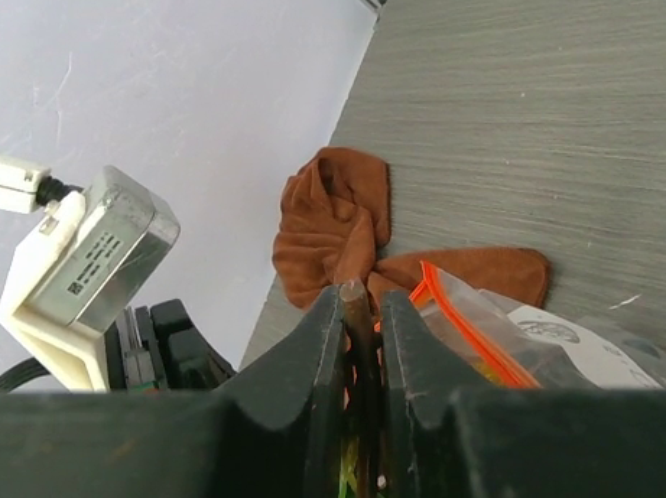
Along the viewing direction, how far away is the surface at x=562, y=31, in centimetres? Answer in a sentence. The surface at x=562, y=31 has a depth from the camera of 52.5cm.
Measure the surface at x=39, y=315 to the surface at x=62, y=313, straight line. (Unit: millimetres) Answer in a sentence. The distance of the surface at x=39, y=315 from the surface at x=62, y=313 is about 6mm.
